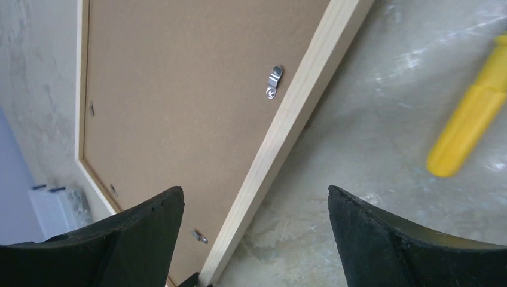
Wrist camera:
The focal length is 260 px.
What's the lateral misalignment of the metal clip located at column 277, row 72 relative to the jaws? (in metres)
Right 0.016 m
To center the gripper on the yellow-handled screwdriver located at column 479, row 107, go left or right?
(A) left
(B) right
B
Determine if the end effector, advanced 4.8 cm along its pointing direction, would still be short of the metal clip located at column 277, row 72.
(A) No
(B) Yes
B
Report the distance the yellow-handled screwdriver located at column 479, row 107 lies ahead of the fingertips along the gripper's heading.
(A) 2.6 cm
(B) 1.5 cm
A
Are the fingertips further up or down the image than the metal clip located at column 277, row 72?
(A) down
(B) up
A
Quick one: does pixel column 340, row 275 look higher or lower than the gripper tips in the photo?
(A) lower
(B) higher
A
